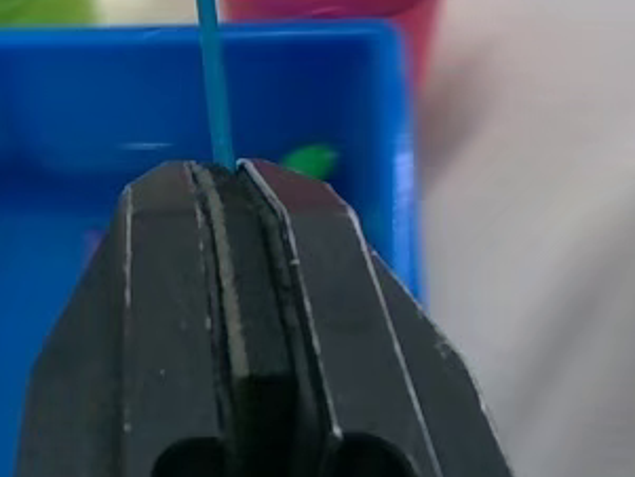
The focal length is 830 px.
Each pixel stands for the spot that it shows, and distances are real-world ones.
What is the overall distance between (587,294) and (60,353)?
306mm

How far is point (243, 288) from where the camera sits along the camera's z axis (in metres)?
0.067

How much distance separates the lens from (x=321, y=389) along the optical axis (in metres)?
0.061

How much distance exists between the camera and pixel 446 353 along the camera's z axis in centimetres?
6.7

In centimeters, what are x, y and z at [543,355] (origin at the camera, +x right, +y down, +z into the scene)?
(8.1, 4.2, 32.3)

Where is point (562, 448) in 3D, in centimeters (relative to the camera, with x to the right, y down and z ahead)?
(8.1, 7.1, 29.9)

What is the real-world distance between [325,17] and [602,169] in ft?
0.487

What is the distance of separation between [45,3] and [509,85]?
22.0 centimetres

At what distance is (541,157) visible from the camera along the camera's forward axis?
389mm

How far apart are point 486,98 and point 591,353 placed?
140mm

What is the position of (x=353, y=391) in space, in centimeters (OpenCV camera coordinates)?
(0.2, 1.1, 6.2)

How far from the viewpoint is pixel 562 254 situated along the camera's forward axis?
354mm

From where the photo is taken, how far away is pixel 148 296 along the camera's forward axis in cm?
6.4

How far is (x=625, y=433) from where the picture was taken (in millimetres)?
304

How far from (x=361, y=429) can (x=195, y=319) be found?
0.014 m

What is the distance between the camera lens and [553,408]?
309 millimetres

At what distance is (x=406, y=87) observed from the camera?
29.0cm
